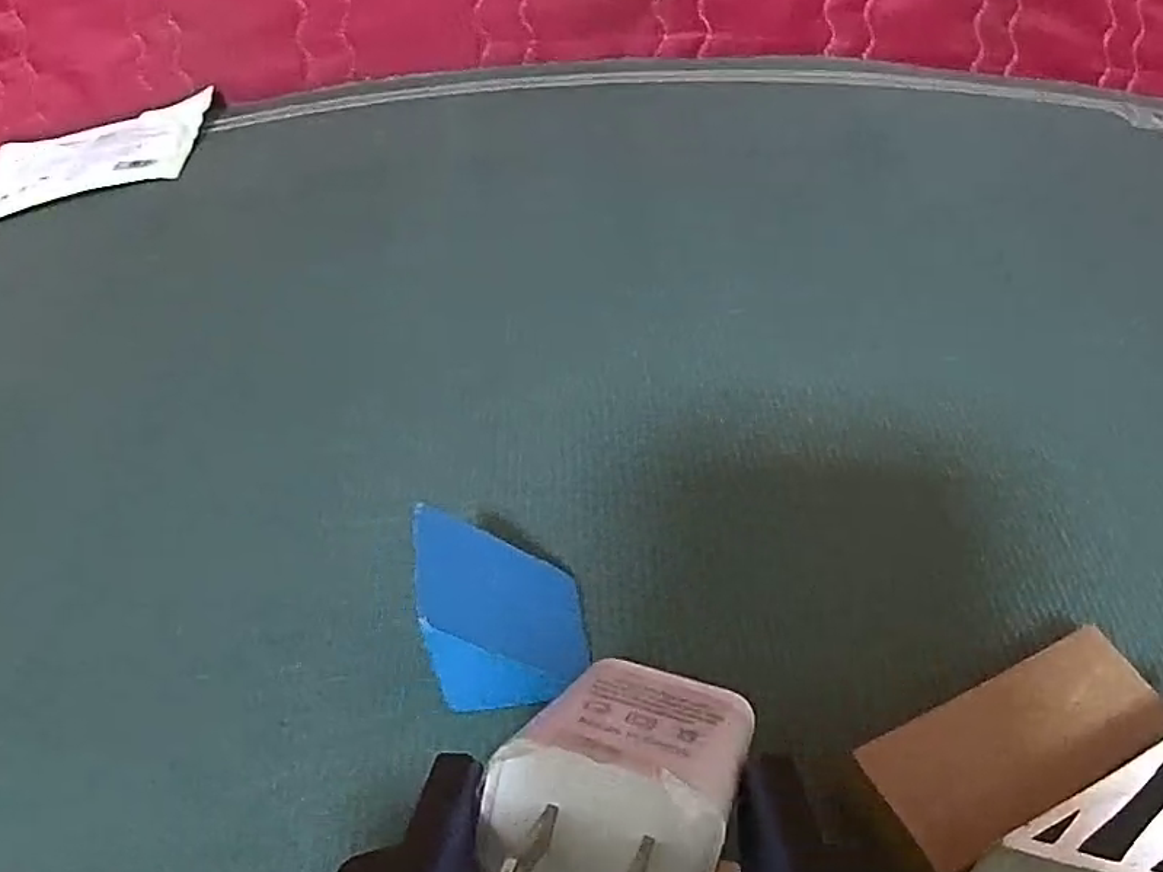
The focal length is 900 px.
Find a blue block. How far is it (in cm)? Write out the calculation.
Pixel: (498, 615)
Edge pixels: (488, 534), (513, 705)
Apparent size = sqrt((513 - 488)**2 + (705 - 534)**2) = 173 px
True size ~ 3.2 cm
Distance from the camera = focal length * true size / apparent size = 900 * 3.2 / 173 = 16.6 cm
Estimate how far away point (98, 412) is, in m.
0.233
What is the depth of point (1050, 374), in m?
0.236
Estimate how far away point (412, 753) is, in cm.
15.6
